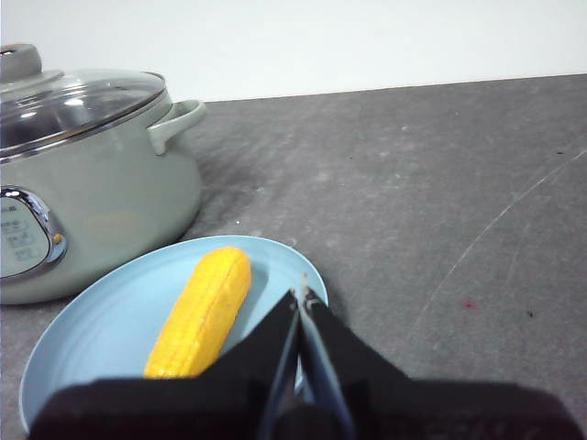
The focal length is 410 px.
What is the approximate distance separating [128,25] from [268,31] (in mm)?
286

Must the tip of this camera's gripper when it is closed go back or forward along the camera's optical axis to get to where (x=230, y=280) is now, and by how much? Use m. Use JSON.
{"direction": "forward", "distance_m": 0.163}

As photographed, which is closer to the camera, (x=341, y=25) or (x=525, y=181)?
(x=525, y=181)

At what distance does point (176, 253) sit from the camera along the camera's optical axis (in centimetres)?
36.1

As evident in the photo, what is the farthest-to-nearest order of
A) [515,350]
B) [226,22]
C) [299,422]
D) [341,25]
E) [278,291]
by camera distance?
[226,22] > [341,25] > [278,291] > [515,350] > [299,422]

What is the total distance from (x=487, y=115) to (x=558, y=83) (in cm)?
16.1

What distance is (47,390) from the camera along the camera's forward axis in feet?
0.859

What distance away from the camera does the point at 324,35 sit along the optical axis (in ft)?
2.383

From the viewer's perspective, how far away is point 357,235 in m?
0.378

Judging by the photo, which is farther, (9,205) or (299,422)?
(9,205)

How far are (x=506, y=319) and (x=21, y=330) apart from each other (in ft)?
1.210

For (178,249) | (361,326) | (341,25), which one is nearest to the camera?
(361,326)

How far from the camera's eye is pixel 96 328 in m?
0.313

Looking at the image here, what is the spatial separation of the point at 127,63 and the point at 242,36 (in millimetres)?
273

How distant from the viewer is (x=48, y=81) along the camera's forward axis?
36.7 cm

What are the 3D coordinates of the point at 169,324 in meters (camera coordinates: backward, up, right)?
(-0.261, -0.067, -0.083)

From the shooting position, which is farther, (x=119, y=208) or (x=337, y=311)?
(x=119, y=208)

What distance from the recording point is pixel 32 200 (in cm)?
29.4

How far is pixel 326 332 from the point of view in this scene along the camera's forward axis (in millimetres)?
98

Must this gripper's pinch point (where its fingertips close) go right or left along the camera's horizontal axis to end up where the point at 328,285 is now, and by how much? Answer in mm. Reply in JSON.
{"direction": "right", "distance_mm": 22}

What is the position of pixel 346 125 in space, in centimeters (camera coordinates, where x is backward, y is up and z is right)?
(-62.3, 14.1, 6.8)

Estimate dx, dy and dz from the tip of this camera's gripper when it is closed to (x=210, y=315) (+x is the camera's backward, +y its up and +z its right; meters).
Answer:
(-0.133, -0.037, -0.058)

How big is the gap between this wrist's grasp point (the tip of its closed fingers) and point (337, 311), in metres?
0.175

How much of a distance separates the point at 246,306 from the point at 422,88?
0.555m

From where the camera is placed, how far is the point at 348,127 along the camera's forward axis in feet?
2.015

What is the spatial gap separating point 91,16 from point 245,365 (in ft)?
3.091

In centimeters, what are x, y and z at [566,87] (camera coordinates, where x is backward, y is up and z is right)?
(-60.6, 19.2, 38.8)
